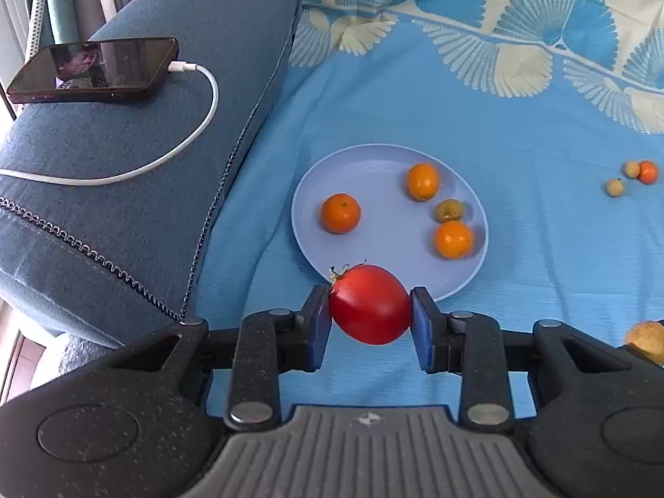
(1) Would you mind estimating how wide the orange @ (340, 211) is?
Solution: A grasp on the orange @ (340, 211) requires a jaw opening of about 0.036 m.
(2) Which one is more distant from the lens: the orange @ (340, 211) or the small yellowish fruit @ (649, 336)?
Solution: Of the orange @ (340, 211) and the small yellowish fruit @ (649, 336), the one sitting further away is the orange.
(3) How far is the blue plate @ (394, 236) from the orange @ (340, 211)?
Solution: Going straight from the blue plate @ (394, 236) to the orange @ (340, 211) covers 0.059 m.
